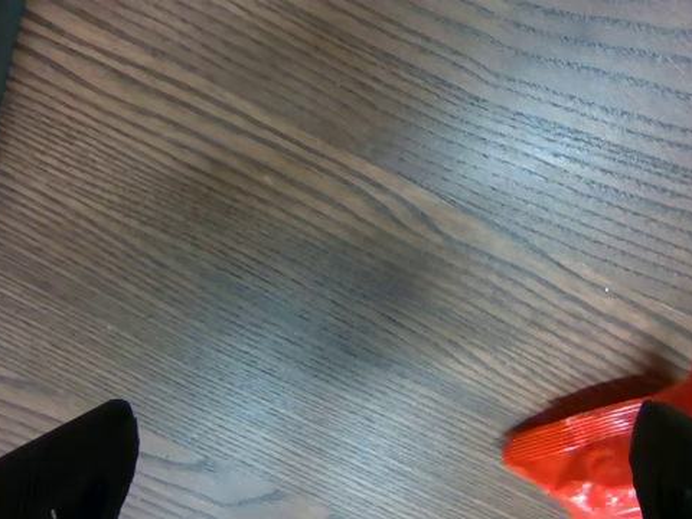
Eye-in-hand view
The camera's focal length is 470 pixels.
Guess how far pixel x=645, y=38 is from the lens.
approx. 0.166 m

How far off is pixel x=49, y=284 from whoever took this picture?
approx. 0.215 m

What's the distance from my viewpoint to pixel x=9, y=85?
approx. 0.194 m

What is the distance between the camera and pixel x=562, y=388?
approx. 0.203 m

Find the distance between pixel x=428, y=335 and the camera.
approx. 0.203 m

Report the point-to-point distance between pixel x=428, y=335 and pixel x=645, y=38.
approx. 0.143 m

